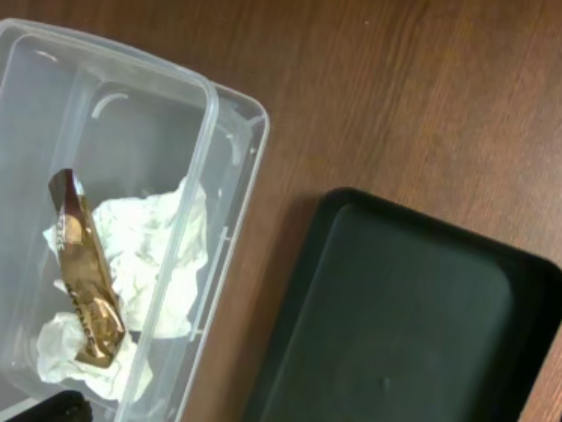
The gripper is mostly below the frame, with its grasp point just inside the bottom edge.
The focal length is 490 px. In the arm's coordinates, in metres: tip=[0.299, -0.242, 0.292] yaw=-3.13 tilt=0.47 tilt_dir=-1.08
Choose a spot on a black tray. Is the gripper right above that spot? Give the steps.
Black tray: at (421, 314)
Spot straight below the gripper: (410, 280)
Gap right in the picture ~ 0.008 m
Gap up in the picture ~ -0.026 m
Picture right, in the arm's axes = (cos(yaw), sin(yaw)) = (cos(-3.13), sin(-3.13)) = (-1.000, -0.012)
Picture up, in the arm's axes = (-sin(yaw), cos(yaw)) = (0.012, -1.000)
Move = gap right * picture right + gap up * picture up = 0.008 * (-1.000, -0.012) + (-0.026) * (0.012, -1.000) = (-0.008, 0.026) m
New position = tip + move = (0.299, -0.242) + (-0.008, 0.026) = (0.291, -0.216) m
Length of the move = sqrt((-0.008)**2 + 0.026**2) = 0.027 m
Lined up (within 0.02 m)? 0.027 >= 0.02, so no
